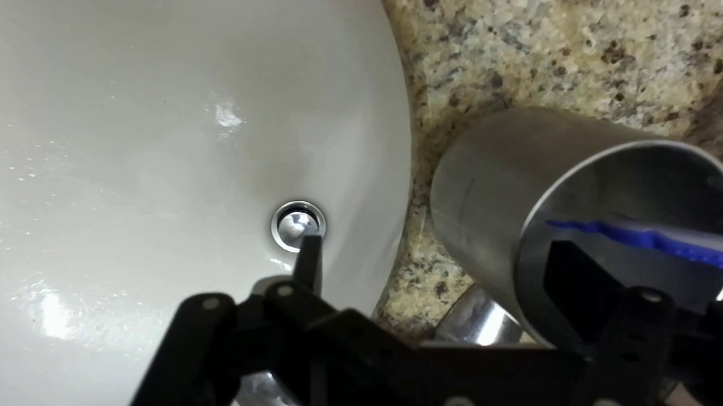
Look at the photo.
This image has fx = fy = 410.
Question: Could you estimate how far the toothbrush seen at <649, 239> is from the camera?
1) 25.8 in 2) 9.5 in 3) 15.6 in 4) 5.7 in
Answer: 4

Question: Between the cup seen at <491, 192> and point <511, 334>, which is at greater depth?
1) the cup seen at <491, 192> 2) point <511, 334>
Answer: 2

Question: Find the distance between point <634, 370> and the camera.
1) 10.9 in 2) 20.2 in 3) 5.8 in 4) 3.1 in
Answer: 4

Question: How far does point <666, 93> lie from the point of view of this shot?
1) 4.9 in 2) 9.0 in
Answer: 2

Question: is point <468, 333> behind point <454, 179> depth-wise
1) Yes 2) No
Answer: 1

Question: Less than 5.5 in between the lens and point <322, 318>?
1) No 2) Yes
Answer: 2

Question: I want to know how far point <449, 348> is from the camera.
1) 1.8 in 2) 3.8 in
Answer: 2

